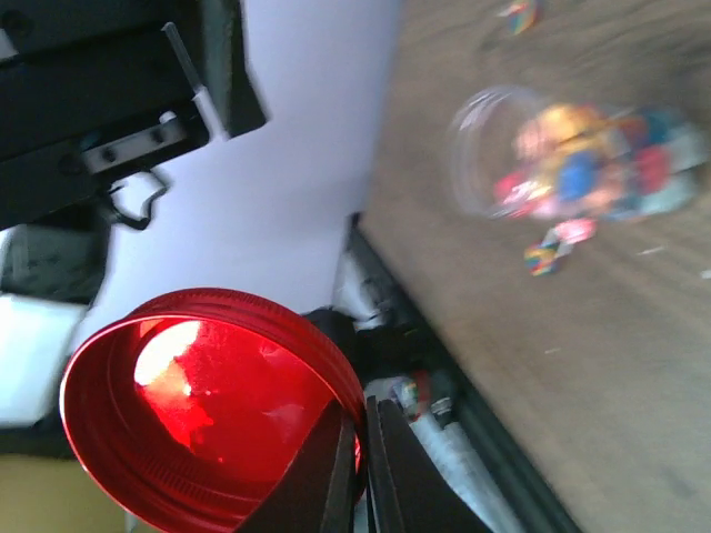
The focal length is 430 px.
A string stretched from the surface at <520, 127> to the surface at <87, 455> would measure 24.4cm.
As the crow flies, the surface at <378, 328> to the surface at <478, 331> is 13.7cm.
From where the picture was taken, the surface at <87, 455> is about 10.1cm away.
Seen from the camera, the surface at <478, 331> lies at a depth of 41.8cm.
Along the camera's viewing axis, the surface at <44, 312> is 29.1cm out.
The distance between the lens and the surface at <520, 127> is 24.2cm.
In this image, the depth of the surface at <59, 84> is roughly 14.9cm.
